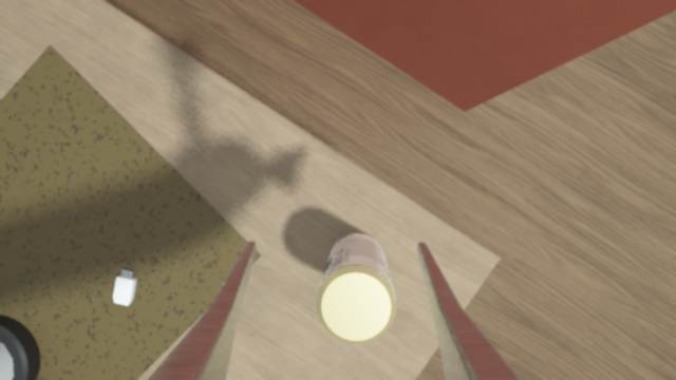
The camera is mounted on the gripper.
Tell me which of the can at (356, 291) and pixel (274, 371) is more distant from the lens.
Pixel (274, 371)
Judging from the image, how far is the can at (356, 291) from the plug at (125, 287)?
About 26.2 centimetres
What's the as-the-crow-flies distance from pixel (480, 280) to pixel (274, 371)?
About 22.0 centimetres
